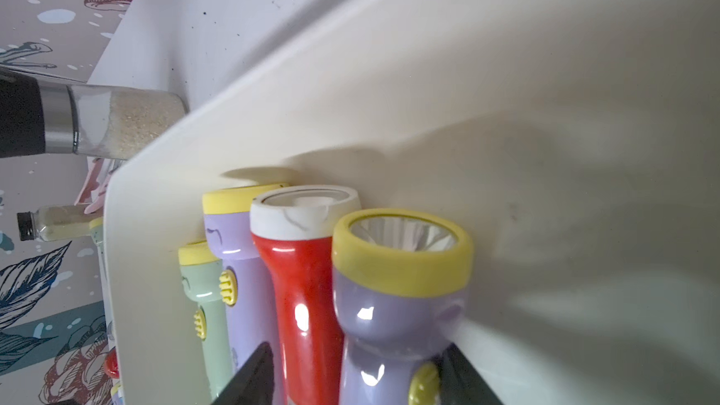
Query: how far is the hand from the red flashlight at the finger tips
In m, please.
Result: About 0.051 meters
